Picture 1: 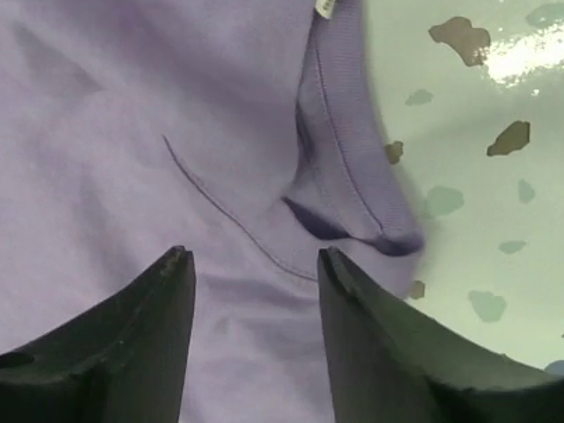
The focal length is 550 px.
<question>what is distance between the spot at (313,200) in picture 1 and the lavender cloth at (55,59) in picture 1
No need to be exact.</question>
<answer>It's about 11 cm.</answer>
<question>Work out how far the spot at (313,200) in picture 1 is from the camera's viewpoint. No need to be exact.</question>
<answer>20 cm.</answer>
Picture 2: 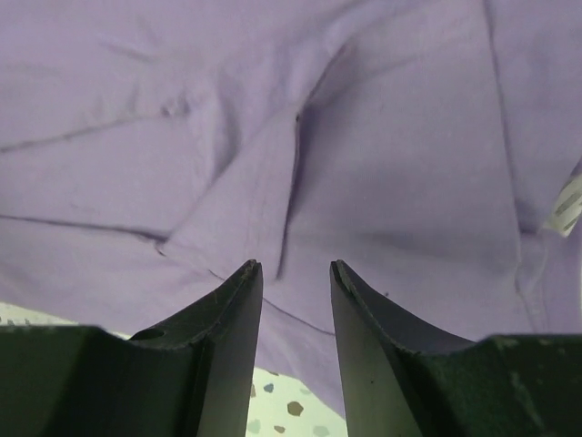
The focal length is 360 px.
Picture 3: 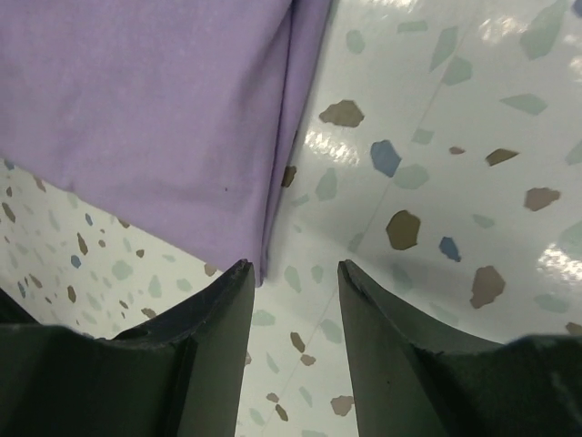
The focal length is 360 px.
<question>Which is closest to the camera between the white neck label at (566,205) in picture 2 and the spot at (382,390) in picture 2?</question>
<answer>The spot at (382,390) in picture 2, it seems.</answer>
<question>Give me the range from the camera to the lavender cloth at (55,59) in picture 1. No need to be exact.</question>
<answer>19 cm or so.</answer>
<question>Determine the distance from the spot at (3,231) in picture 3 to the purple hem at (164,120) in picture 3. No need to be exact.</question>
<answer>That's roughly 28 cm.</answer>
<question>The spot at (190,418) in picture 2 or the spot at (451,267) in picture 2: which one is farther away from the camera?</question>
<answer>The spot at (451,267) in picture 2, by depth.</answer>
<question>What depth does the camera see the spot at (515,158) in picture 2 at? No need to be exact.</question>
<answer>The spot at (515,158) in picture 2 sits about 16 cm away.</answer>
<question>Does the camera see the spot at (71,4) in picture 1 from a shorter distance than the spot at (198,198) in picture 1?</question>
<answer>Yes</answer>
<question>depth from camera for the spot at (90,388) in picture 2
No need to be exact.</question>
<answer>Roughly 3 cm.</answer>
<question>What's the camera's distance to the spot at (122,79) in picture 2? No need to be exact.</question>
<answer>23 cm.</answer>
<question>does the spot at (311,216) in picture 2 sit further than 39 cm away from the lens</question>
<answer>No</answer>
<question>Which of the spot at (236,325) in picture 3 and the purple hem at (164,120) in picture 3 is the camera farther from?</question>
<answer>The purple hem at (164,120) in picture 3, by depth.</answer>
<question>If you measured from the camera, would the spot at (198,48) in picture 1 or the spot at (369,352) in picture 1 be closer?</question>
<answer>Should be the spot at (369,352) in picture 1.</answer>
